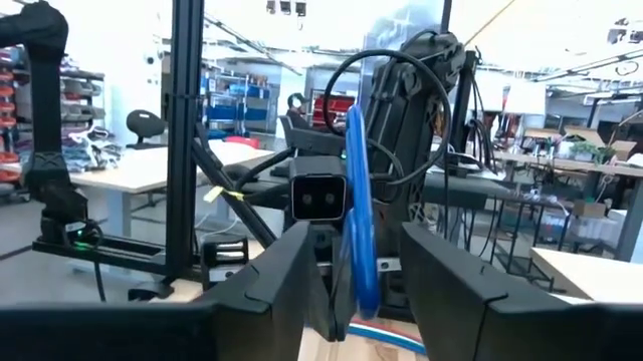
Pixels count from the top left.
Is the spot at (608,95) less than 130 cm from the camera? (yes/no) no
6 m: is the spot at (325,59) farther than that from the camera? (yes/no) no
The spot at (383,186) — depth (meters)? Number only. 0.385
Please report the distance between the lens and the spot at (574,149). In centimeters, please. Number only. 232.0
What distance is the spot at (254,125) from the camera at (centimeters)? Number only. 382.3
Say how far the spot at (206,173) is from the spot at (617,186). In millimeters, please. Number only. 3132
